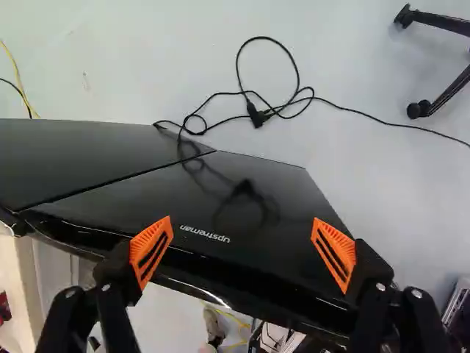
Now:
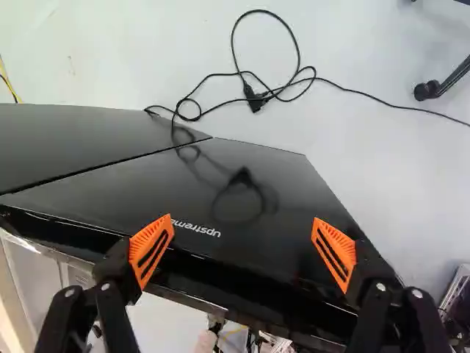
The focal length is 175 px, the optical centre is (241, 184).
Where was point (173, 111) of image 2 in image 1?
[180, 126]
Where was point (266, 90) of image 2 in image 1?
[268, 107]
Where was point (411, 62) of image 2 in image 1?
[403, 84]
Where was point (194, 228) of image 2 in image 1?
[207, 234]
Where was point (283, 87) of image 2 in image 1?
[284, 105]
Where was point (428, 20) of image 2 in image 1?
[418, 45]
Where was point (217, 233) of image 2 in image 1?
[227, 239]
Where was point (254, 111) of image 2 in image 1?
[256, 127]
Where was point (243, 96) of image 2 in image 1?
[246, 113]
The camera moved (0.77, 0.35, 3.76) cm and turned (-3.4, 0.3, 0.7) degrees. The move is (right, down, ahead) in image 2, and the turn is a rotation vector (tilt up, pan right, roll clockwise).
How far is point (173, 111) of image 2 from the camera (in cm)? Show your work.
Match in image 1: (180, 126)
Lens distortion: small
With the camera's turn undone = (180, 126) rotated by (3.4, -0.3, -0.7) degrees = (177, 115)
Disparity in x = 177 - 173 = 4 px, too small to triangulate
Depth: about 92.1 cm
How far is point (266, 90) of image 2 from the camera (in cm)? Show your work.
Match in image 1: (268, 107)
Lens distortion: small
With the camera's turn undone = (268, 107) rotated by (3.4, -0.3, -0.7) degrees = (267, 94)
Disparity in y = 94 - 90 = 4 px, too small to triangulate
Depth: about 80.8 cm
